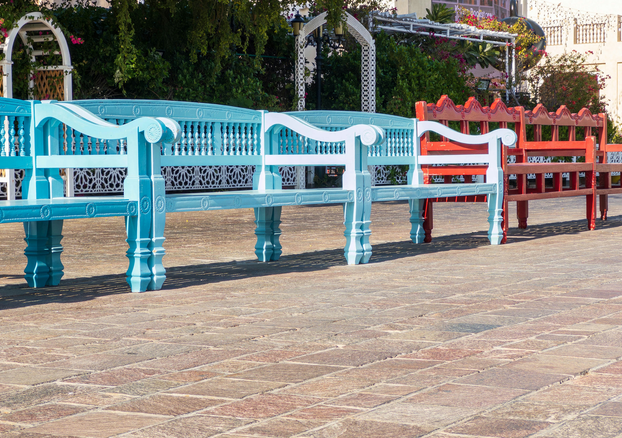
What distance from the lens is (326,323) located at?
12.3 ft

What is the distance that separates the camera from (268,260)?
250 inches

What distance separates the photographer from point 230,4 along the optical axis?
47.0ft

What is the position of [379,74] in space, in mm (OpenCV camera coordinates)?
(1486, -3111, 18248)

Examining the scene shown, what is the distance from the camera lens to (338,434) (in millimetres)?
2201

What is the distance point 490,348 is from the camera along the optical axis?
3.23m

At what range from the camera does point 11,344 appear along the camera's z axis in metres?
3.34

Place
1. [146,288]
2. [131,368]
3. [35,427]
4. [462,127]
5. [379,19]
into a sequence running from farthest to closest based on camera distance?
[379,19]
[462,127]
[146,288]
[131,368]
[35,427]

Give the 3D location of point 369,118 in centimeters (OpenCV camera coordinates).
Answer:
(49, -84, 709)

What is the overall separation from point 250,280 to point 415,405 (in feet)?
9.32

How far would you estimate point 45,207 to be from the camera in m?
4.20

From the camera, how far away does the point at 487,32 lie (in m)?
21.5

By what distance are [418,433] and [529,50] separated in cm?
2302

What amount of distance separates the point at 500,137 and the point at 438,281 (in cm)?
249

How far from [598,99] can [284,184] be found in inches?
433

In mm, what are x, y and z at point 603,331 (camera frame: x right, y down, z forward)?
(1217, 469, 3518)

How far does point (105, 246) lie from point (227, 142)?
2.08m

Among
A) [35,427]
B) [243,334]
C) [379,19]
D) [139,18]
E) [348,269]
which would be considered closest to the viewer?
[35,427]

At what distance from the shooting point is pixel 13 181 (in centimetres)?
1178

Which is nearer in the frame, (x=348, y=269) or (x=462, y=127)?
(x=348, y=269)

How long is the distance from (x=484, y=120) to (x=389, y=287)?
3817mm

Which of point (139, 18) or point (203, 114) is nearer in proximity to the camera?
point (203, 114)

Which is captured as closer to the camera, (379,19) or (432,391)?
(432,391)
